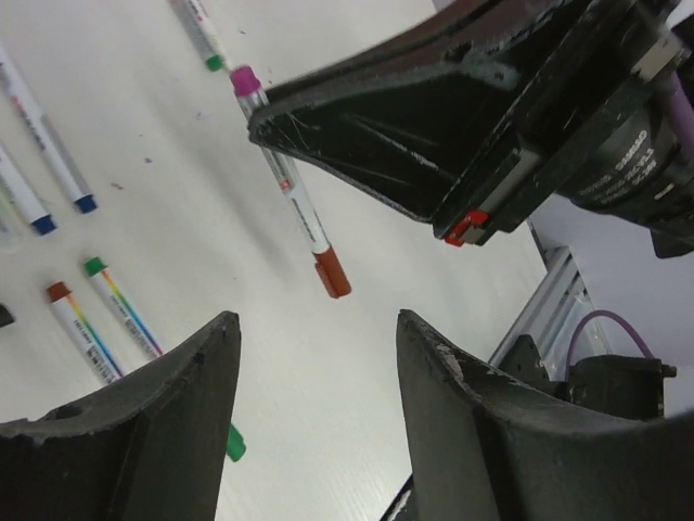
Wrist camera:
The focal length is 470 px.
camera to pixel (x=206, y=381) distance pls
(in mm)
~102 mm
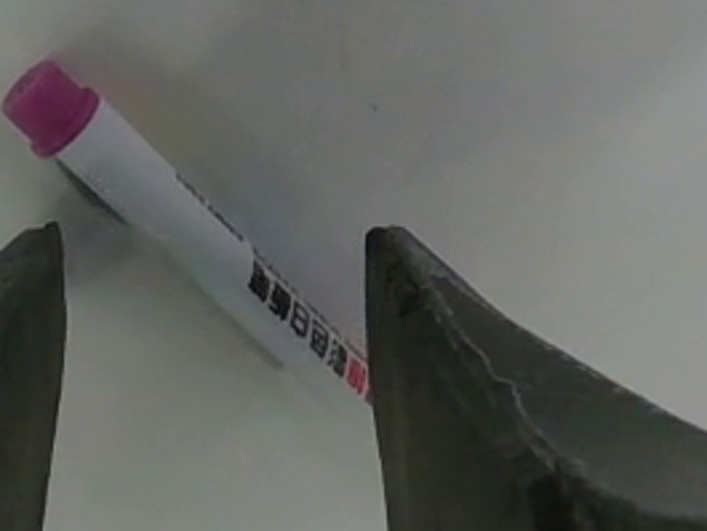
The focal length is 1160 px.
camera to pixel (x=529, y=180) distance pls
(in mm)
~172 mm
